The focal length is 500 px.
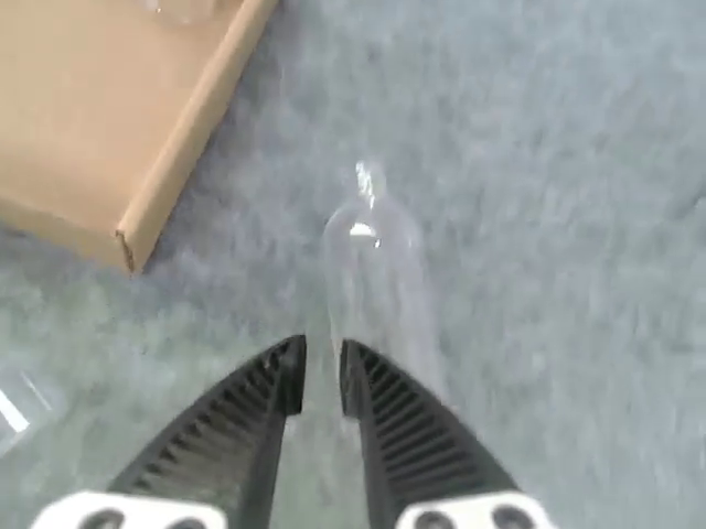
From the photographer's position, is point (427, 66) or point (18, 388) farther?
point (427, 66)

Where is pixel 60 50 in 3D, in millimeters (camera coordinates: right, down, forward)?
(-123, -88, 203)

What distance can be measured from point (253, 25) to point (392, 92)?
79 mm

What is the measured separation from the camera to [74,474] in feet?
0.563

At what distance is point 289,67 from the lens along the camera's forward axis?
232mm

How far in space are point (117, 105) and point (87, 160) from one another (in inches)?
1.06

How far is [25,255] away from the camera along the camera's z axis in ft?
0.592

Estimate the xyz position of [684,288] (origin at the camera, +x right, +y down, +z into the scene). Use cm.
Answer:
(18.1, 1.3, 28.2)

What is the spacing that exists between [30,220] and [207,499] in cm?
13.8

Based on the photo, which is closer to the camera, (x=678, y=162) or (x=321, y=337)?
(x=321, y=337)

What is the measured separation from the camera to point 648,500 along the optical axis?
0.797 feet

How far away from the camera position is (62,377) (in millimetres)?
176

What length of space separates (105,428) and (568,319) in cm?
21.1

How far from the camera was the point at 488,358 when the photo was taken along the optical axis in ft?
0.760

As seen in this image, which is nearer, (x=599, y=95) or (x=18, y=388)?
(x=18, y=388)

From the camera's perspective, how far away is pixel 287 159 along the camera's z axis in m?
0.221

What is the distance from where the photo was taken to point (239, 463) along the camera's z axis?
0.083 metres
